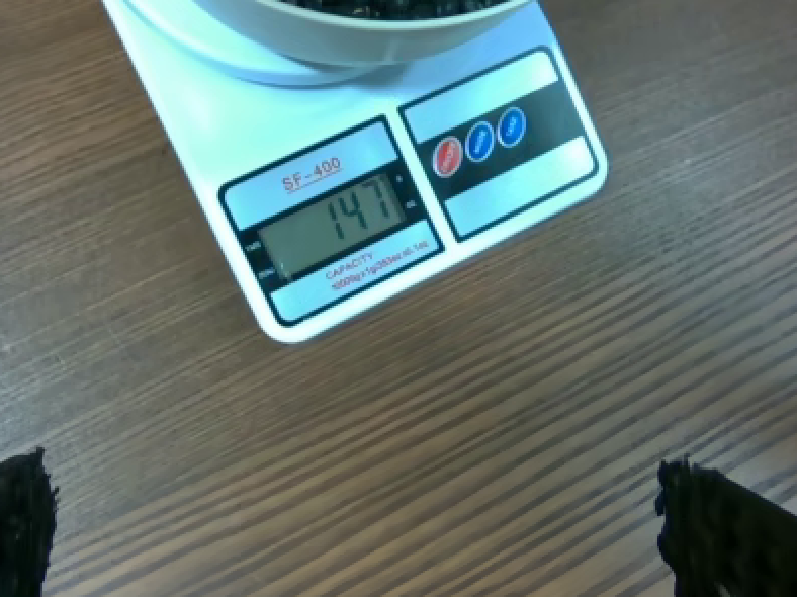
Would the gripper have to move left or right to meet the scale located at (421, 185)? Right.
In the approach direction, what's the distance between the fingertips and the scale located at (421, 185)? Approx. 164 millimetres.
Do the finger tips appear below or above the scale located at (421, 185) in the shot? Below.
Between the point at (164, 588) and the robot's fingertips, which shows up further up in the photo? The robot's fingertips.
